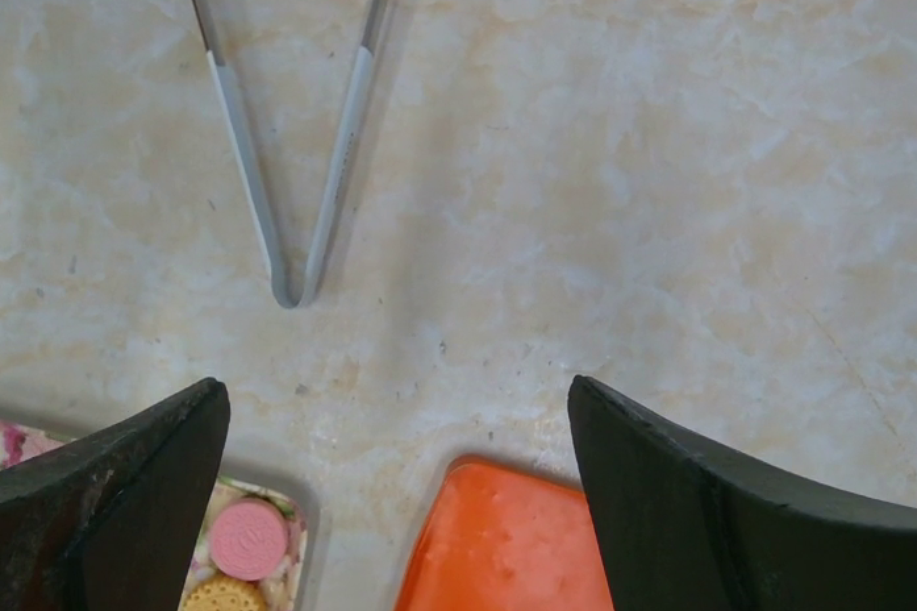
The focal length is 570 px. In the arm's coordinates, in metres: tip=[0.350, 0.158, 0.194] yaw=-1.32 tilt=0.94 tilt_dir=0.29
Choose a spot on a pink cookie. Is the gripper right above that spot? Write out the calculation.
Pink cookie: pixel (247, 537)
Going straight down, the gripper lands at: (418, 367)
Offset right in the picture ≈ -0.094 m
Offset up in the picture ≈ -0.096 m
Picture right, in the arm's axes = (cos(yaw), sin(yaw)) = (cos(-1.32), sin(-1.32)) = (0.248, -0.969)
Picture up, in the arm's axes = (-sin(yaw), cos(yaw)) = (0.969, 0.248)
Move = offset right * picture right + offset up * picture up = -0.094 * (0.248, -0.969) + (-0.096) * (0.969, 0.248) = (-0.116, 0.067) m
Goal = tip + move = (0.350, 0.158) + (-0.116, 0.067) = (0.234, 0.225) m
Distance to move = sqrt((-0.116)^2 + 0.067^2) = 0.134 m
Lined up (within 0.02 m)? 0.134 >= 0.02, so no
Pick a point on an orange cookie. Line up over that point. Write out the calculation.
Orange cookie: pixel (225, 599)
Going straight down, the gripper lands at: (418, 367)
Offset right in the picture ≈ -0.106 m
Offset up in the picture ≈ -0.130 m
Picture right, in the arm's axes = (cos(yaw), sin(yaw)) = (cos(-1.32), sin(-1.32)) = (0.248, -0.969)
Picture up, in the arm's axes = (-sin(yaw), cos(yaw)) = (0.969, 0.248)
Move = offset right * picture right + offset up * picture up = -0.106 * (0.248, -0.969) + (-0.130) * (0.969, 0.248) = (-0.152, 0.070) m
Goal = tip + move = (0.350, 0.158) + (-0.152, 0.070) = (0.198, 0.228) m
Distance to move = sqrt((-0.152)^2 + 0.070^2) = 0.167 m
Lined up already (within 0.02 m)? 0.167 >= 0.02, so no
